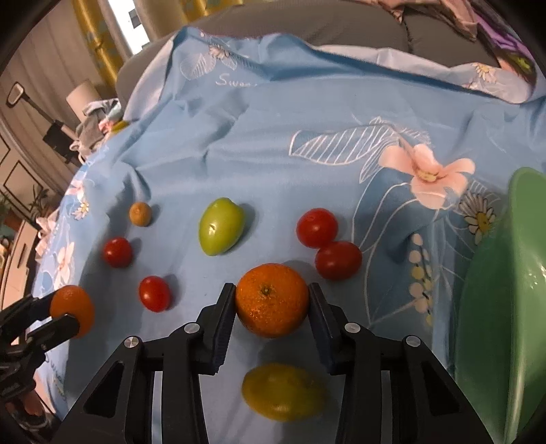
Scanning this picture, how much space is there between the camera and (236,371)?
115mm

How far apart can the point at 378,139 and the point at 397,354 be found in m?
0.162

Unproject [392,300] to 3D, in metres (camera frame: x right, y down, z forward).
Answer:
(0.067, 0.037, 0.099)

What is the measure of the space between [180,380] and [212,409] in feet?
0.296

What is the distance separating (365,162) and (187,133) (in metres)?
0.209

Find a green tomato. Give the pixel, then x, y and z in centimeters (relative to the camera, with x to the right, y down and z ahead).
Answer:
(221, 226), at (-3.6, -0.6, 14.6)

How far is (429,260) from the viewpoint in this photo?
95 millimetres

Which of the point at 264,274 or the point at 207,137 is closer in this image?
the point at 264,274

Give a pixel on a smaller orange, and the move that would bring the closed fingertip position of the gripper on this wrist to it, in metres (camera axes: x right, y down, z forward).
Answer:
[272,301], offset (-0.001, -0.004, -0.031)

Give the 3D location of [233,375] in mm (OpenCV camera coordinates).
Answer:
(-25, 92, 114)

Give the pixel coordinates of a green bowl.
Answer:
[504,307]

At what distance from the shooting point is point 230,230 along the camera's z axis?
0.149 m

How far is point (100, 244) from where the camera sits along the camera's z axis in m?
0.167

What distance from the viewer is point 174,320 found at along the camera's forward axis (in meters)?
0.142

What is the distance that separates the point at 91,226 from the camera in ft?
0.727

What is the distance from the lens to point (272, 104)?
0.265 m

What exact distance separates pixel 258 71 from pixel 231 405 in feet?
1.595

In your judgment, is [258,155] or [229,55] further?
[229,55]

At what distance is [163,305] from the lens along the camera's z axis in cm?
13.8
